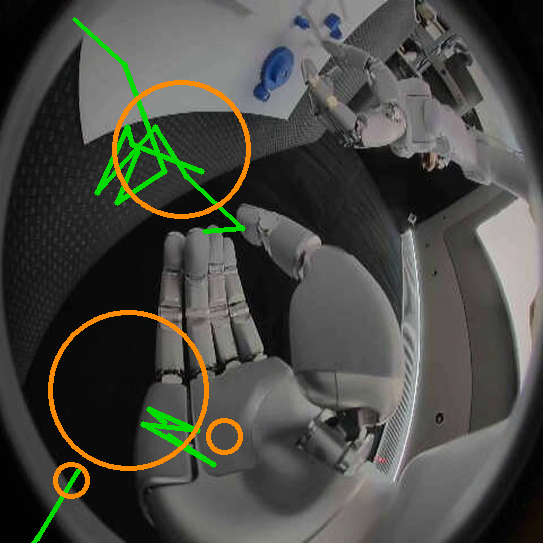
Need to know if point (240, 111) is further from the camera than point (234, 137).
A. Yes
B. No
B
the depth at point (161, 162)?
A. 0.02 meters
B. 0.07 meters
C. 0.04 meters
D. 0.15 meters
D
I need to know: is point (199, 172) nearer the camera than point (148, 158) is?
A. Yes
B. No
B
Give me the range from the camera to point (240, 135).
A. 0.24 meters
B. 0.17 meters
A
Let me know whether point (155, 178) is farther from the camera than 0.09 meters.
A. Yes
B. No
A
